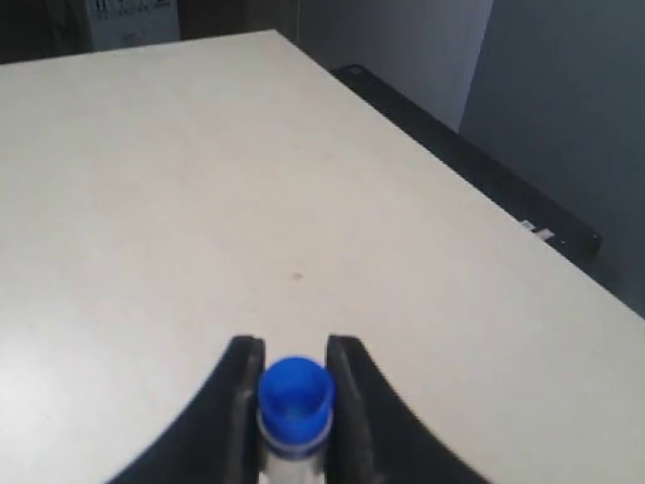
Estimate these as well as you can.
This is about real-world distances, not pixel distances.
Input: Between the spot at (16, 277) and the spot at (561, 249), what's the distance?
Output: 0.622 meters.
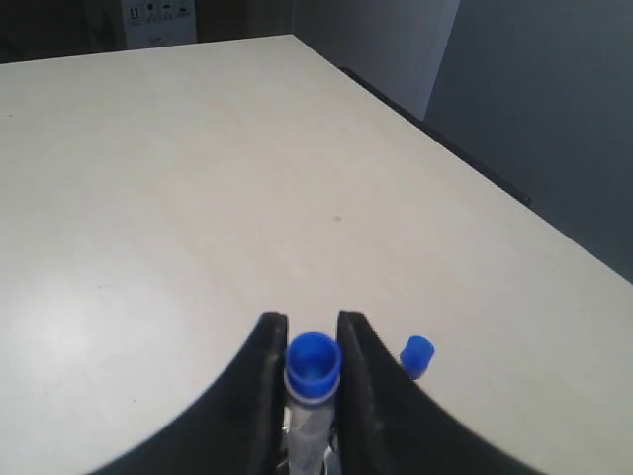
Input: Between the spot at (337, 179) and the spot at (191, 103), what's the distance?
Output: 0.207 meters.
